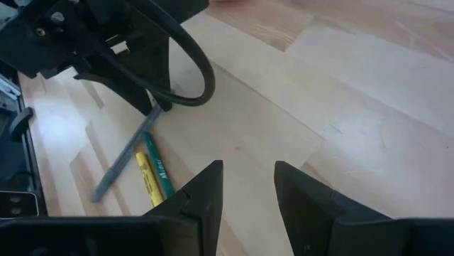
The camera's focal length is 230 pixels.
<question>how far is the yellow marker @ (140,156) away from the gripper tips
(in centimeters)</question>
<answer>The yellow marker @ (140,156) is 16.2 centimeters away.</answer>
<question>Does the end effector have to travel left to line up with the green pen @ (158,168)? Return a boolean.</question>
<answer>True</answer>
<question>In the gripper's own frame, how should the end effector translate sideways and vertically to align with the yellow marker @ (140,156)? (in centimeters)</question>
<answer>You'd move 10.1 centimeters left and 5.3 centimeters down.</answer>
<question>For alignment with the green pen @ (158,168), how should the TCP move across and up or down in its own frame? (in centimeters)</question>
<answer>Shift 7.8 centimeters left and 5.7 centimeters down.</answer>
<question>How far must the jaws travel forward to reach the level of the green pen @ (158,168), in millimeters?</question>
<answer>Around 99 millimeters forward.</answer>
